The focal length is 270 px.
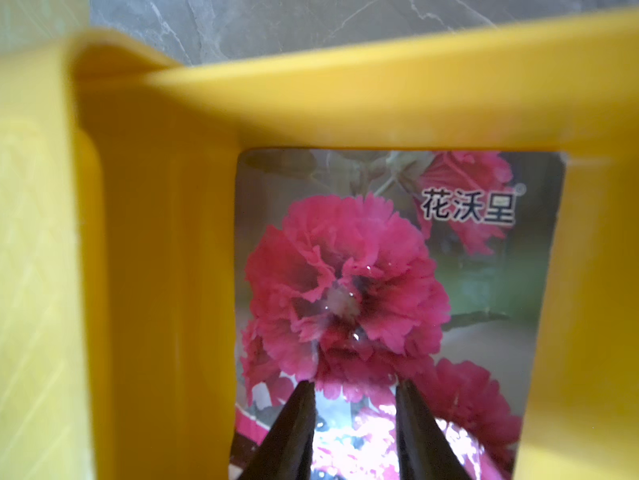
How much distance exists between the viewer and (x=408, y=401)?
0.077m

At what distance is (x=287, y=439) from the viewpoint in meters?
0.072

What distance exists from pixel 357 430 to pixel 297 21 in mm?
324

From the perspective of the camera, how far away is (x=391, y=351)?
0.088m

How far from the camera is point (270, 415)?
0.109m

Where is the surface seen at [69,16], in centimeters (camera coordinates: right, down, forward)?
(-39.2, -33.0, 47.7)

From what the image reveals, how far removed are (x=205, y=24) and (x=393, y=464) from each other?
0.422 meters

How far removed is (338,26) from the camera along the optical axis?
253 mm

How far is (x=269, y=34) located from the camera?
11.47 inches

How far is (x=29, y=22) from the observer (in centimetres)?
44.5

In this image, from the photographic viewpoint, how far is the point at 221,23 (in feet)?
1.055

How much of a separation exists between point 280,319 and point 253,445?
0.179ft

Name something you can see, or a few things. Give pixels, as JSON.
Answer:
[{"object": "drawer", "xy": [623, 291]}, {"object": "seed bags", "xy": [374, 270]}]

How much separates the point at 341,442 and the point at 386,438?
1.7 cm

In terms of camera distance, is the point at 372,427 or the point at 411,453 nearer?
the point at 411,453

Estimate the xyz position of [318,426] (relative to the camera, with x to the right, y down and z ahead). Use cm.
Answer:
(0.0, 6.3, 9.7)
